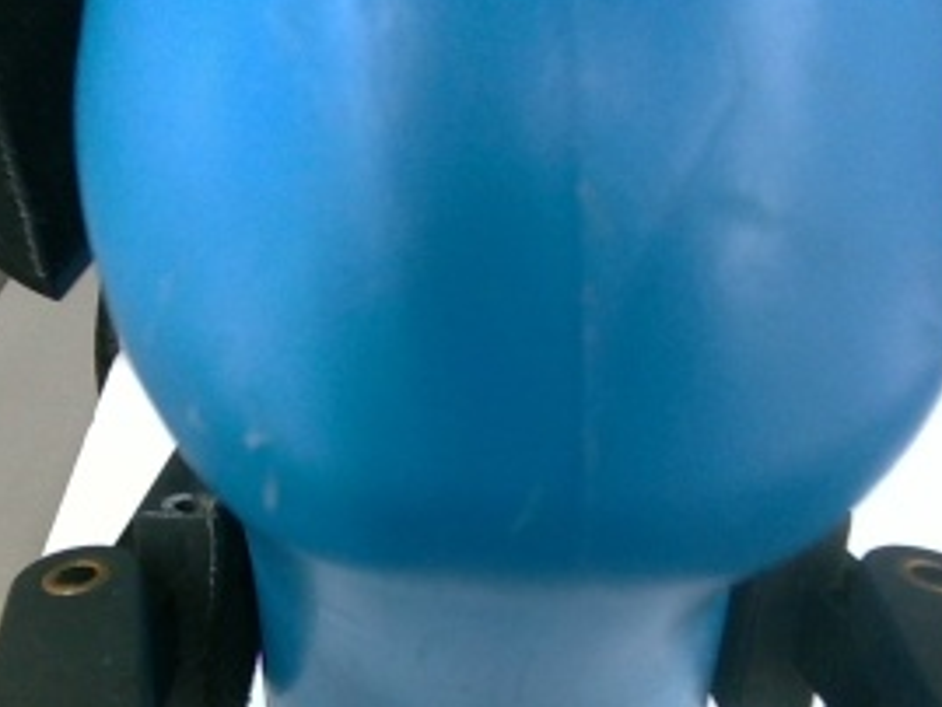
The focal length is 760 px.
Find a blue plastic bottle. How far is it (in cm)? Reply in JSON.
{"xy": [520, 274], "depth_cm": 4.6}
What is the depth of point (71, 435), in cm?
117.6
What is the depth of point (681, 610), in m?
0.066
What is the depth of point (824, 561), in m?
0.076
